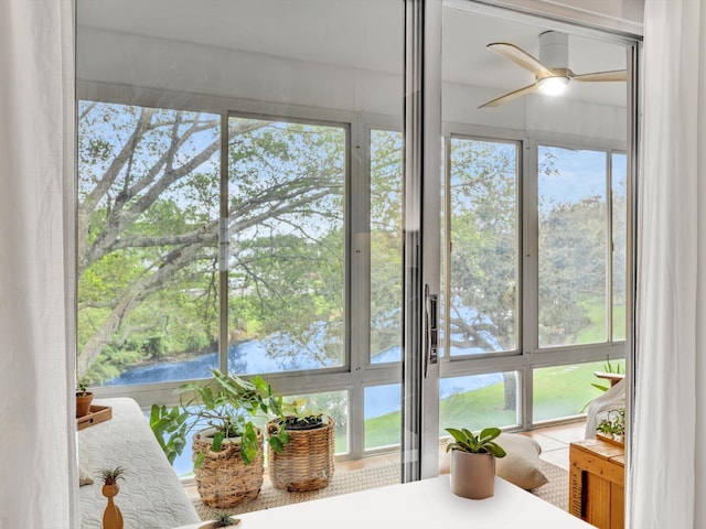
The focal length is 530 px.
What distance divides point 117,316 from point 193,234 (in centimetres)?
28

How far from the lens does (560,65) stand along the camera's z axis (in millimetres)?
1979

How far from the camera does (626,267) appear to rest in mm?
2086

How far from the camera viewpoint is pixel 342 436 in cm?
162

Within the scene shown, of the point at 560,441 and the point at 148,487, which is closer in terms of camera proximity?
the point at 148,487

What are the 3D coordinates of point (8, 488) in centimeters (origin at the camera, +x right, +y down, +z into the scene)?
(-68, 44, 103)

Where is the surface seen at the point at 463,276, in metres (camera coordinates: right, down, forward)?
(0.39, 0.04, 1.83)

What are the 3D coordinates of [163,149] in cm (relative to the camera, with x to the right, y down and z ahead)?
(-49, -30, 137)

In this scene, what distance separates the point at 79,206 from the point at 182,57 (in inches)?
18.3

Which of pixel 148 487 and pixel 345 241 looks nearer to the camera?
pixel 148 487

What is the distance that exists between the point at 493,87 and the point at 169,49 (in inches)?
42.7

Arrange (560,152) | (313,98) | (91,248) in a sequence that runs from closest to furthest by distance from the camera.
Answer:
(91,248)
(313,98)
(560,152)

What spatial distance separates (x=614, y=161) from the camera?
6.86ft

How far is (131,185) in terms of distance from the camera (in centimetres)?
134

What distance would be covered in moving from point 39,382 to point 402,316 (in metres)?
1.02

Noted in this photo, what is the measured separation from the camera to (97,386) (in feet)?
4.30

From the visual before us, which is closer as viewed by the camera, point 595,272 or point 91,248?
point 91,248

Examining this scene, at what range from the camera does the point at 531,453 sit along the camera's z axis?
6.91 feet

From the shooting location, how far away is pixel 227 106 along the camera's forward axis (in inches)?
56.7

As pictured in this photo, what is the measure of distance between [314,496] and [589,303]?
127 centimetres

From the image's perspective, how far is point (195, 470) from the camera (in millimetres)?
1408

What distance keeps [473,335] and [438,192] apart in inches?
20.9

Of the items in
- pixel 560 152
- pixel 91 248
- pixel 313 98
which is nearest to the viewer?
pixel 91 248
